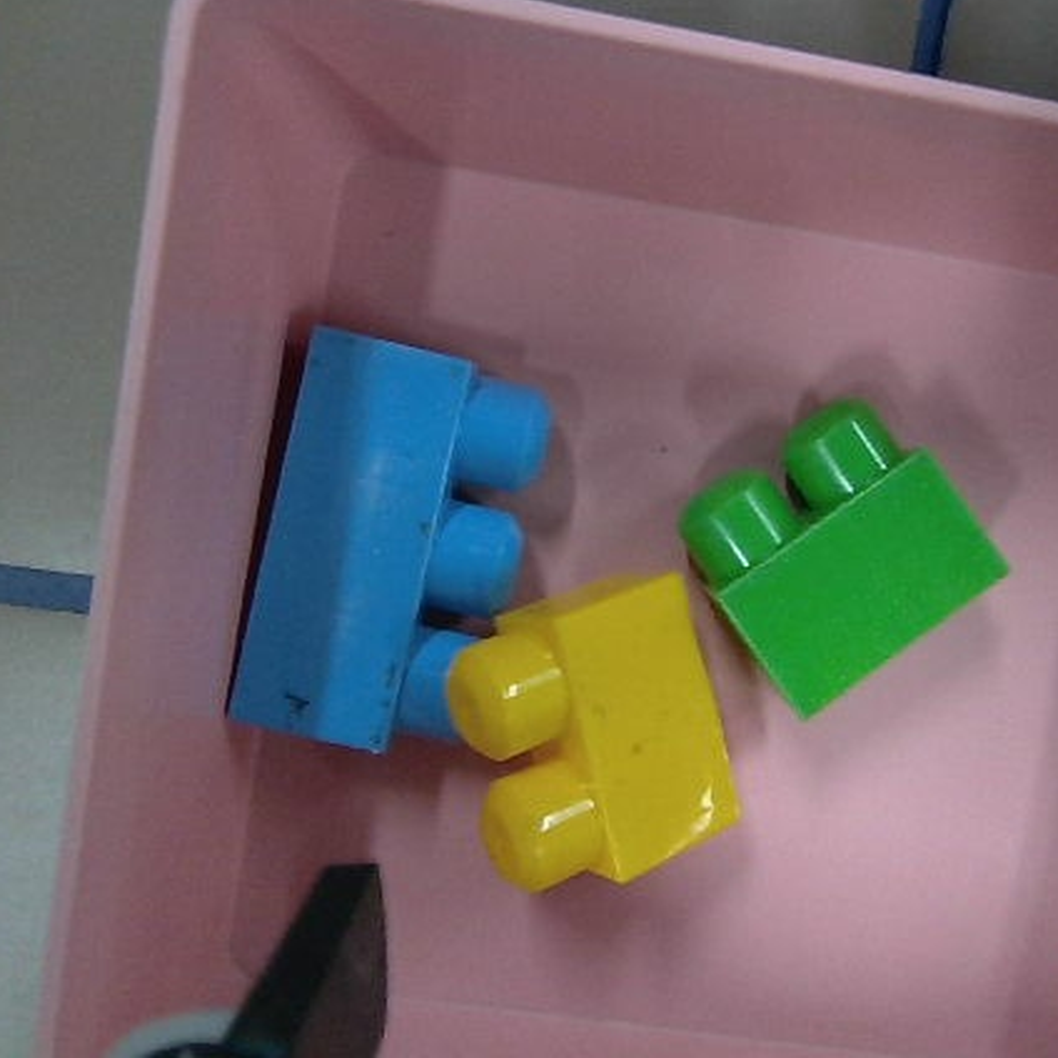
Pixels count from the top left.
Operator: Is the yellow block at (590, 677) the wrong answer to 'which is more to the right in this image, the yellow block at (590, 677) or the light-blue block at (375, 545)?'
Robot: No.
Operator: If one person said the light-blue block at (375, 545) is left of the yellow block at (590, 677) and another said the yellow block at (590, 677) is left of the light-blue block at (375, 545), which claim would be wrong, the first claim or the second claim?
Robot: The second claim.
